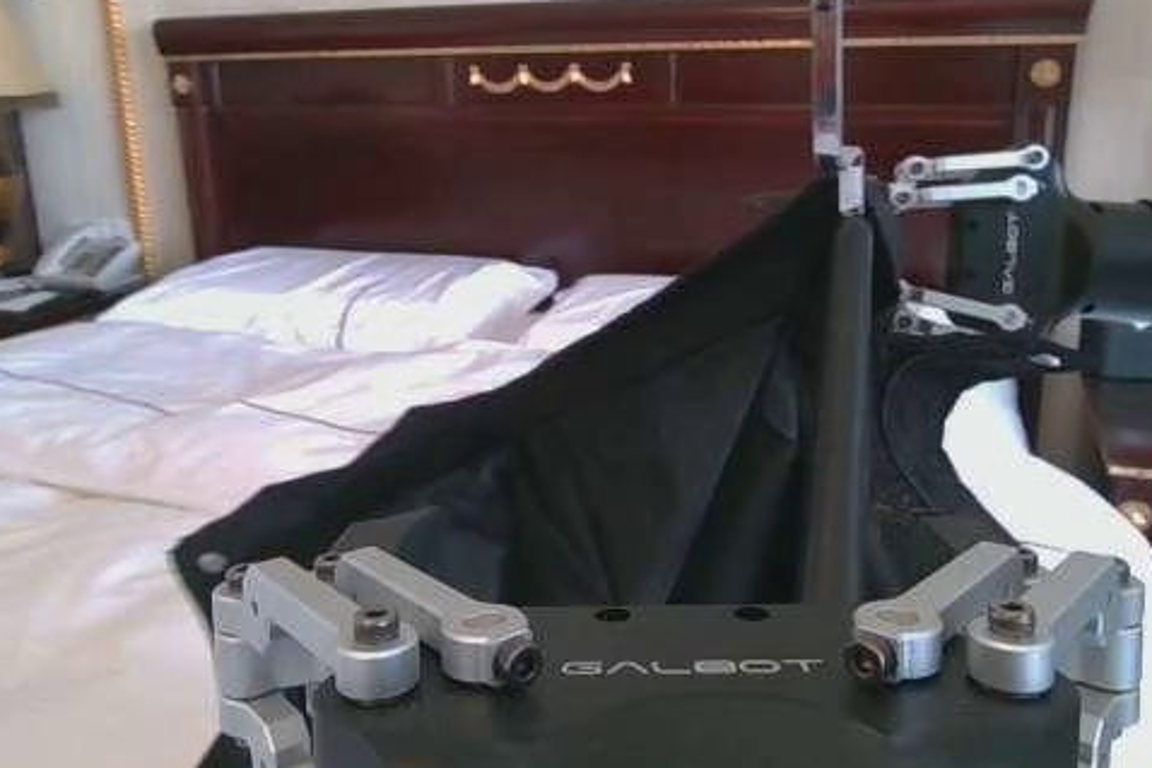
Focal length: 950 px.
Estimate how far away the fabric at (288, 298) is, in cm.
191.5
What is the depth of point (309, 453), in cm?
109.2
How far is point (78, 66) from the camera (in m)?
2.38
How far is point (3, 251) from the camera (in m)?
2.34
